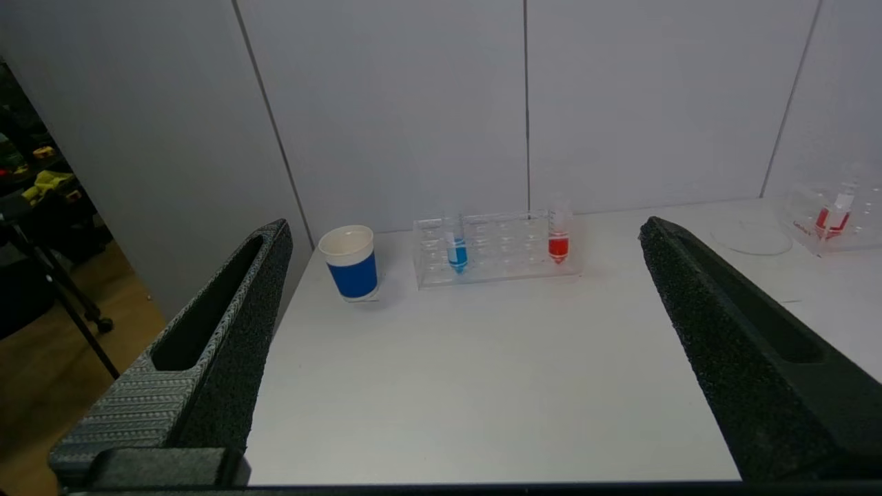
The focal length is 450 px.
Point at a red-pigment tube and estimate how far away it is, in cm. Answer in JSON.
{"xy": [559, 245], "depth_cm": 63.1}
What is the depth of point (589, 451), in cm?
42.4
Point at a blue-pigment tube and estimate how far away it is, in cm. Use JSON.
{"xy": [456, 253], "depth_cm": 66.3}
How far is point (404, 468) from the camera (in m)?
0.432
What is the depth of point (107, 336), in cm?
205.8
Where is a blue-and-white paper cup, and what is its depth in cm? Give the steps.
Pixel: (351, 264)
Edges: (344, 226), (351, 300)
Span in pixels = √((351 - 344)² + (300 - 226)²) = 74 px
True span ≈ 11.1 cm
Distance = focal length × true span / span in pixels = 450 × 11.1 / 74 = 67.5 cm
